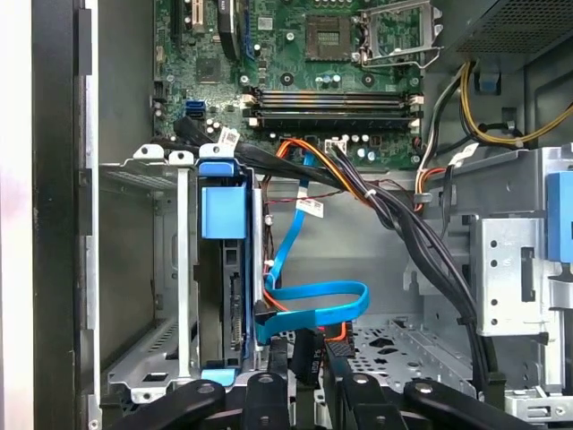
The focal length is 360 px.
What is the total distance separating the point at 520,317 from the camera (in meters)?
0.182

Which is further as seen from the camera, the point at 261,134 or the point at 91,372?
the point at 261,134

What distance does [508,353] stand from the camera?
0.678 feet

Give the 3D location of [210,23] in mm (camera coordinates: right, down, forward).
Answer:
(-67, -178, 320)

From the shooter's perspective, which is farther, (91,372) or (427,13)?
(427,13)

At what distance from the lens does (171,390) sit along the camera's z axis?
180mm

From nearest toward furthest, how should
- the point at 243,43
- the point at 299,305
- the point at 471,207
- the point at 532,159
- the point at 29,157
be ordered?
the point at 29,157 < the point at 532,159 < the point at 471,207 < the point at 243,43 < the point at 299,305

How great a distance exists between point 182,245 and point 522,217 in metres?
0.187

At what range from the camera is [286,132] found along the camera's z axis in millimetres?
315

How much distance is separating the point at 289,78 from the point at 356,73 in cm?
6.2

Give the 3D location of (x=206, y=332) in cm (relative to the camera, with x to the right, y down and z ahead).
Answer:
(-4.1, 5.8, 18.4)

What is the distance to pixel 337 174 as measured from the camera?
0.885 ft

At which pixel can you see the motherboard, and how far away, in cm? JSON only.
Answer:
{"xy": [313, 54], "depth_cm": 32.2}

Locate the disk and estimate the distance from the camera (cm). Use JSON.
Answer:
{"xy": [230, 304], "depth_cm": 18.6}

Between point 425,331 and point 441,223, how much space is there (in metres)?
0.109

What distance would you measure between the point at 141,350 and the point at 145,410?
0.142 metres

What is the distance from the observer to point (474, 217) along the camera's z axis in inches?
9.63

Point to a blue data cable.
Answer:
(315, 316)

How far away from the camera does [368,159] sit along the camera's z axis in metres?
0.319

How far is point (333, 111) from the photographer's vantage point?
318mm
